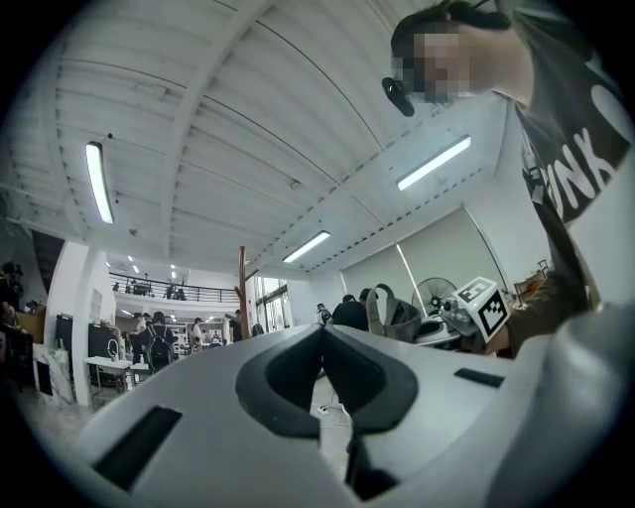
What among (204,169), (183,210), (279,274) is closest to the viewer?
(204,169)

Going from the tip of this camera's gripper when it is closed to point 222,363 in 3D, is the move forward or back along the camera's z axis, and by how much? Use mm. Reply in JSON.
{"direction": "back", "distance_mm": 55}

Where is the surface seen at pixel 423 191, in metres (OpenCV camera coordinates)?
(2.015, -1.187, 2.452)

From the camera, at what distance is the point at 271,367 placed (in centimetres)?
6.1

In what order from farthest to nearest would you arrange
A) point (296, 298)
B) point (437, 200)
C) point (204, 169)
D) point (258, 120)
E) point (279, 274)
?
point (296, 298) > point (279, 274) > point (437, 200) > point (204, 169) > point (258, 120)

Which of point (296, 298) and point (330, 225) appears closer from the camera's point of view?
point (330, 225)

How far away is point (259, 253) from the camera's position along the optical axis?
3.15 m

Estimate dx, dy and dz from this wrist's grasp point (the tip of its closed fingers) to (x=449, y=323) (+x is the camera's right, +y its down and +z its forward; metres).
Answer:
(0.211, 0.066, 0.080)

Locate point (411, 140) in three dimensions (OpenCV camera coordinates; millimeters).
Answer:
(1168, -1435, 1460)

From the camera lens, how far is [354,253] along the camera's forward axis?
12.824 ft

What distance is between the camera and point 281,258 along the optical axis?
11.777ft

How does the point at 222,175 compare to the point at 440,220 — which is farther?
the point at 440,220

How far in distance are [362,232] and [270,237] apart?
204.1cm

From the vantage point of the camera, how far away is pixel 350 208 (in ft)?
8.31

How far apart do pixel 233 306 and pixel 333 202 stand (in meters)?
5.25

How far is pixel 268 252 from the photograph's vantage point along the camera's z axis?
3051mm

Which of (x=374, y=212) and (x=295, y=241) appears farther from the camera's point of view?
(x=295, y=241)

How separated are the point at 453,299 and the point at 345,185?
203.0 cm

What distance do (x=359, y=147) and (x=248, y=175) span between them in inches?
52.93

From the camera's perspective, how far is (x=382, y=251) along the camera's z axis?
359.2 centimetres

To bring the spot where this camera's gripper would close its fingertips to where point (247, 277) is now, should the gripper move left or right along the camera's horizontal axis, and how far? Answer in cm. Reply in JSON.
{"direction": "left", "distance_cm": 39.1}

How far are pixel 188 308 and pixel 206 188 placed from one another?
548.6cm

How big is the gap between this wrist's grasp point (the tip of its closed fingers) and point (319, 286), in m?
4.51

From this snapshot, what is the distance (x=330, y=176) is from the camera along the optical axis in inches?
72.19

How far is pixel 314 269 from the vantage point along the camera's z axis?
15.516ft

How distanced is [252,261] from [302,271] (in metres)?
1.65

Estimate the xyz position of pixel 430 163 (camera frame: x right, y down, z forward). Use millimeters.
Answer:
(1352, -1099, 1420)
